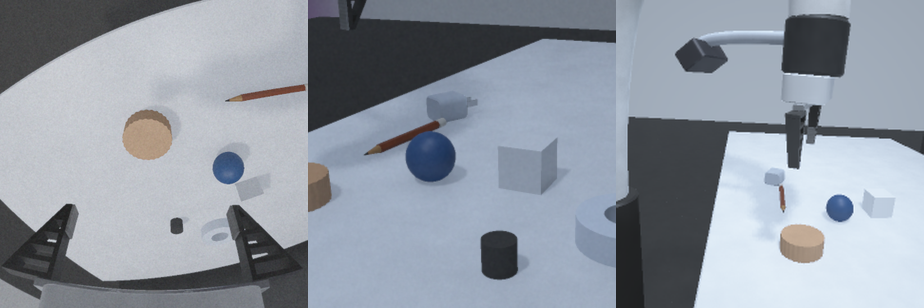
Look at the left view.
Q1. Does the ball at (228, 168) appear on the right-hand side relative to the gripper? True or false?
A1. true

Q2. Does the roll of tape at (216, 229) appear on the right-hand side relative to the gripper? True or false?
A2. true

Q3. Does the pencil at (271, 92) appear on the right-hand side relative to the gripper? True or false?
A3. true

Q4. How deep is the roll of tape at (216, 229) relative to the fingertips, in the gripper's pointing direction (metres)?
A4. In the gripper's forward direction, the gap from the tips to the roll of tape at (216, 229) measures 0.098m.

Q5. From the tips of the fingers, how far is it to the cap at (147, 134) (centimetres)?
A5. The distance separating the cap at (147, 134) from the fingertips is 9.9cm.

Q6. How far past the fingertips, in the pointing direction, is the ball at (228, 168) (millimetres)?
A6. Projected onto the approach axis, the distance from the fingertips to the ball at (228, 168) comes to 85mm.

